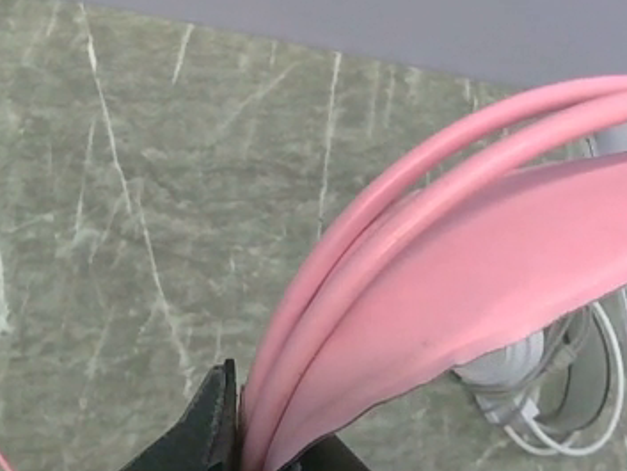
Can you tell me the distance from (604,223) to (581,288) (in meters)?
0.01

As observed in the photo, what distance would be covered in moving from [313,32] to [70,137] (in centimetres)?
25.3

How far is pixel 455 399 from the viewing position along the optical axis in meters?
0.62

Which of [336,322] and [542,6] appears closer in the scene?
[336,322]

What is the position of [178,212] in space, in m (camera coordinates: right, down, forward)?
(-0.106, -0.017, 0.548)

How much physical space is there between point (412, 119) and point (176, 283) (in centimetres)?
31.1

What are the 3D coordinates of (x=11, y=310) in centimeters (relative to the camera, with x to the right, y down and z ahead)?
(-20.4, 5.0, 46.1)

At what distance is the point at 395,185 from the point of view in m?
0.11

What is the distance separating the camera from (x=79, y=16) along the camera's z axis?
0.56 metres

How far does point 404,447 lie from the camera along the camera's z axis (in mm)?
574

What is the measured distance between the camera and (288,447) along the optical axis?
95 millimetres

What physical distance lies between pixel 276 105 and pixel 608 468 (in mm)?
481

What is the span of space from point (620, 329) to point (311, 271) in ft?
2.45

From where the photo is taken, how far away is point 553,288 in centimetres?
9.0

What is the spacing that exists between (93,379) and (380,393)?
1.371 feet

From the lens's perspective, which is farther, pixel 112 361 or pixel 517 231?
pixel 112 361

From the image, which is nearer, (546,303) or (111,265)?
(546,303)

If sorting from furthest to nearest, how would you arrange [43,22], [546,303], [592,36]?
[592,36] > [43,22] > [546,303]

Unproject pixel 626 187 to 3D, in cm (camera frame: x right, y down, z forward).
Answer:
(4.3, -0.6, 9.8)

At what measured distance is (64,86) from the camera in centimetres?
53.8

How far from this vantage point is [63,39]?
551 millimetres

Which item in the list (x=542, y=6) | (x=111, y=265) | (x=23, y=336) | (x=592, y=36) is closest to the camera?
(x=23, y=336)

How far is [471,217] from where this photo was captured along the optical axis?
103 millimetres
